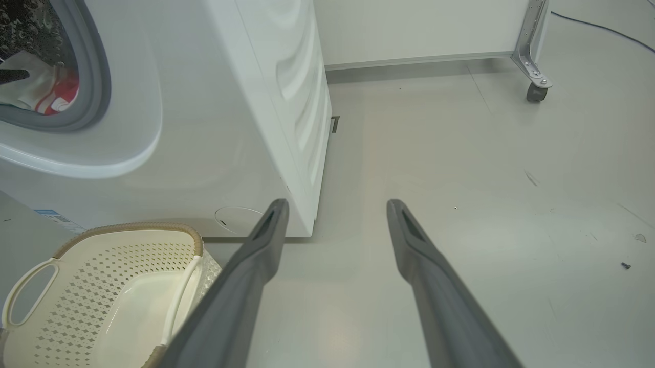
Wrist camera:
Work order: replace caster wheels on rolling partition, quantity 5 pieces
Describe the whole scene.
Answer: A white front-loading washing machine stands on a pale grey floor, with laundry visible through its round opening. A cream perforated basket with a brown rim sits in front of it, and two grey gripper fingers reach in from the bottom. Behind, there is a white panel, a metal leg on a black caster and a dark cable.
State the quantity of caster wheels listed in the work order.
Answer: 5 pieces
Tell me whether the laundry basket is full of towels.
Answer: No, it's empty.
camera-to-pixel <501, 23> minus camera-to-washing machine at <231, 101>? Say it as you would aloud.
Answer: Four hundred nine millimetres
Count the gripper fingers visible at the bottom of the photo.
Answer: Two
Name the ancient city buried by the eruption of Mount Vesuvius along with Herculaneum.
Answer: Pompeii
